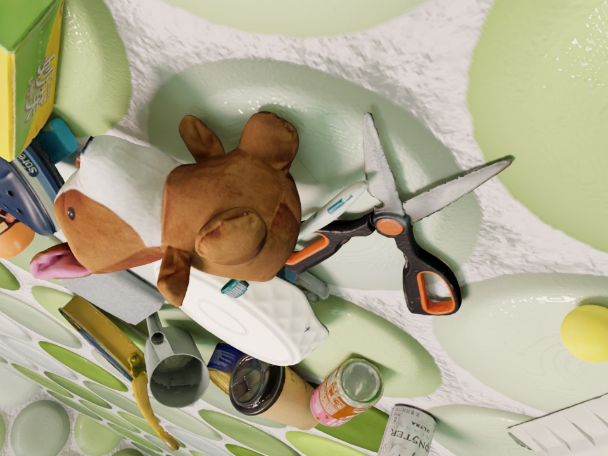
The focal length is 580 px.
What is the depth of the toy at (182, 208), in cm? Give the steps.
Edge pixels: (54, 208), (301, 208)
Physical size parallel to the image plane ≈ 17.8 cm
Size in pixels = 301 − 54 = 247 px
Distance from the camera = focal length × physical size / size in pixels = 580 × 17.8 / 247 = 41.8 cm
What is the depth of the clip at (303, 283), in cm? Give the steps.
Edge pixels: (284, 267), (326, 298)
Physical size parallel to the image plane ≈ 5.1 cm
Size in pixels = √((326 − 284)² + (298 − 267)²) = 52 px
Distance from the camera = focal length × physical size / size in pixels = 580 × 5.1 / 52 = 56.9 cm
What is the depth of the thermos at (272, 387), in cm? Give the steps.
Edge pixels: (228, 393), (316, 419)
Physical size parallel to the image plane ≈ 12.7 cm
Size in pixels = √((316 − 228)² + (419 − 393)²) = 92 px
Distance from the camera = focal length × physical size / size in pixels = 580 × 12.7 / 92 = 80.1 cm
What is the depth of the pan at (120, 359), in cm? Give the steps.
Edge pixels: (65, 304), (178, 448)
Physical size parallel to the image plane ≈ 28.7 cm
Size in pixels = √((178 − 65)² + (448 − 304)²) = 183 px
Distance from the camera = focal length × physical size / size in pixels = 580 × 28.7 / 183 = 91.0 cm
